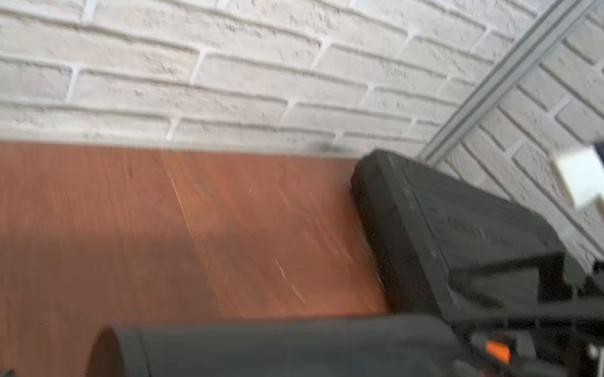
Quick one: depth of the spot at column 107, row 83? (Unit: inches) 16.6
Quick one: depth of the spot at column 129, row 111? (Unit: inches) 18.2
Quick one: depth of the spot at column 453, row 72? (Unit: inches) 29.3
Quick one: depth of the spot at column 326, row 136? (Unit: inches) 27.4
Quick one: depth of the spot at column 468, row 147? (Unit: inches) 34.8
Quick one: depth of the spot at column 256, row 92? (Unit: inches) 21.4
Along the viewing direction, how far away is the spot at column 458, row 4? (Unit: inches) 24.4
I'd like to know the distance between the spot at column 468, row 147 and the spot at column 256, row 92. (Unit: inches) 20.0
